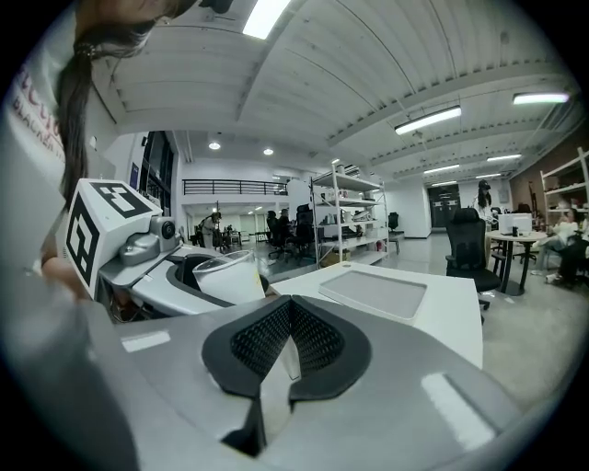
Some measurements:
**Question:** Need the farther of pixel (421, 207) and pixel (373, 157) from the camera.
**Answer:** pixel (421, 207)

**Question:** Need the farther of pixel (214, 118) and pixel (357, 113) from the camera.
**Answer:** pixel (357, 113)

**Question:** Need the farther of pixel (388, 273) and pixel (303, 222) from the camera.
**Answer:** pixel (303, 222)

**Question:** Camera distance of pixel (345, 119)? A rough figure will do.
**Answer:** 174 cm

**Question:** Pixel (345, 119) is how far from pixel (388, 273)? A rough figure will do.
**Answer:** 232 cm

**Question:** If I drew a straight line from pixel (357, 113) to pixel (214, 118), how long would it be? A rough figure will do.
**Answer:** 201 cm

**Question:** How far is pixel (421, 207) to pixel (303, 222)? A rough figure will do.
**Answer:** 486 cm

